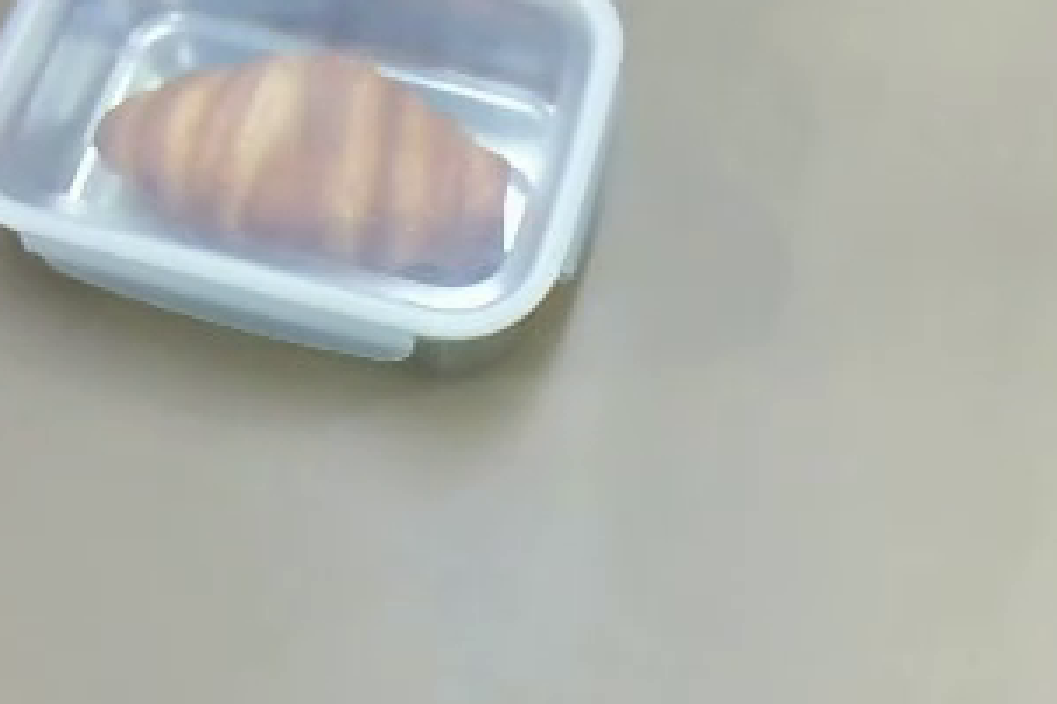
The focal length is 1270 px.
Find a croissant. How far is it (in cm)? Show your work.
Position in the image: (292, 155)
Edge pixels: (110, 115), (505, 191)
Span in the image = sqrt((505 - 110)**2 + (191 - 115)**2) = 402 px
Physical span ~ 13.5 cm
Depth = focal length * physical span / span in the image = 1270 * 13.5 / 402 = 42.6 cm
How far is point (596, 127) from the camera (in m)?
0.372
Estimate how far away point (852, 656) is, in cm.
37.9
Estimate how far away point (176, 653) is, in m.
0.388
